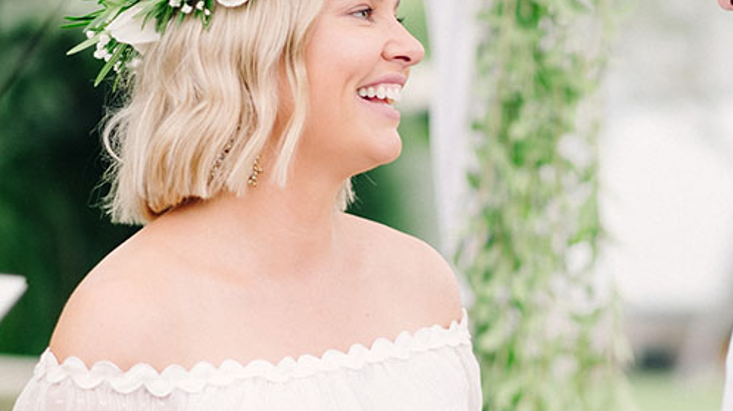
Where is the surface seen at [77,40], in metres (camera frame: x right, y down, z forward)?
(-1.53, -0.88, 7.25)

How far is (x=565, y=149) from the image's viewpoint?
2.49 m

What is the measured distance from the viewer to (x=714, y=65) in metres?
11.0

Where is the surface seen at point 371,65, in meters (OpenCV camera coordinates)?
(0.01, -0.17, 1.64)

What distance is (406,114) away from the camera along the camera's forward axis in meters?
9.97

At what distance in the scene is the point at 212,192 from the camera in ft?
5.46

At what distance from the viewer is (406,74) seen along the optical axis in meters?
1.72

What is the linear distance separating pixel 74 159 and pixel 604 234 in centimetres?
581

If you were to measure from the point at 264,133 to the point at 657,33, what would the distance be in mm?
10102

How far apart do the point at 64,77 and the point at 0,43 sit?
387 millimetres

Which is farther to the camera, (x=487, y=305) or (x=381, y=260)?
(x=487, y=305)

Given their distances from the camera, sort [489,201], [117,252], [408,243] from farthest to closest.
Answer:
[489,201]
[408,243]
[117,252]

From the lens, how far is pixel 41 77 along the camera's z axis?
7755 mm

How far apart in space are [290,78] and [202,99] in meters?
0.11

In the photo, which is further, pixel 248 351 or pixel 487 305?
pixel 487 305

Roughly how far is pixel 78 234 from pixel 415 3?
4434 mm

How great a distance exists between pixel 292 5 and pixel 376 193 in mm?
7220

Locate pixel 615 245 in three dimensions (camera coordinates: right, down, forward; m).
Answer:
(0.45, 0.07, 2.40)

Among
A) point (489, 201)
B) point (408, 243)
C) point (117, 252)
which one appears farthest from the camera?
point (489, 201)

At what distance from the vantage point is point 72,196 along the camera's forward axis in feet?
25.4

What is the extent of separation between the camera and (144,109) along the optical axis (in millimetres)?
1689

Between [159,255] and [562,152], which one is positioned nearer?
[159,255]

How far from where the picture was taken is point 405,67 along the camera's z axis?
5.53 feet
